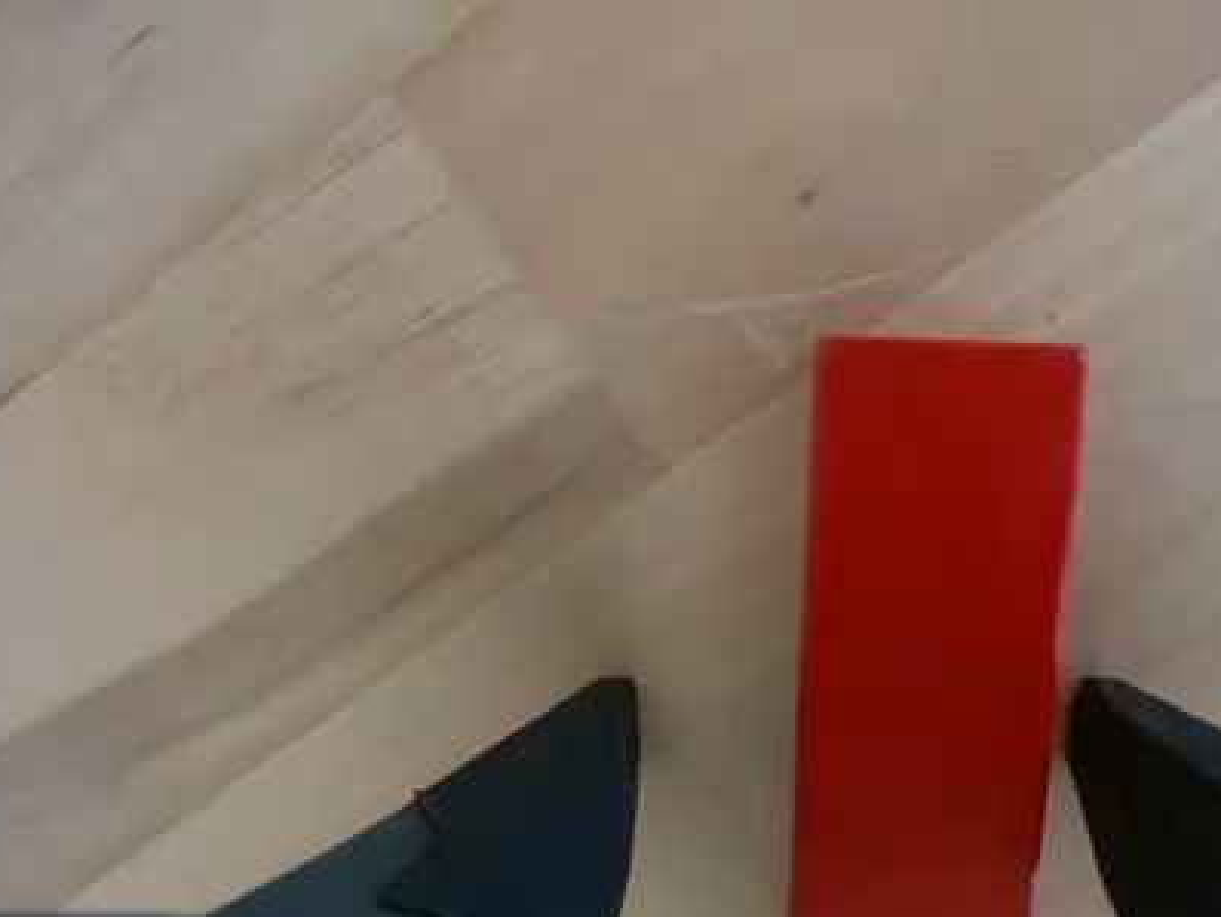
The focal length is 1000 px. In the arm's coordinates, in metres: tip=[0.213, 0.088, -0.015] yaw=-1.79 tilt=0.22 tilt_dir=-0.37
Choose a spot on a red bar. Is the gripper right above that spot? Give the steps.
Red bar: pixel (931, 706)
Spot straight below the gripper: (846, 734)
Offset right in the image: about 0.006 m
Offset up in the image: about 0.007 m
Image right, in the arm's axes = (cos(yaw), sin(yaw)) = (cos(-1.79), sin(-1.79)) = (-0.217, -0.976)
Image up, in the arm's axes = (-sin(yaw), cos(yaw)) = (0.976, -0.217)
Move = offset right * image right + offset up * image up = 0.006 * (-0.217, -0.976) + 0.007 * (0.976, -0.217) = (0.006, -0.007) m
Goal = tip + move = (0.213, 0.088) + (0.006, -0.007) = (0.219, 0.081) m
Length of the move = sqrt(0.006^2 + (-0.007)^2) = 0.009 m
Lined up (within 0.02 m)? 0.009 < 0.02, so yes
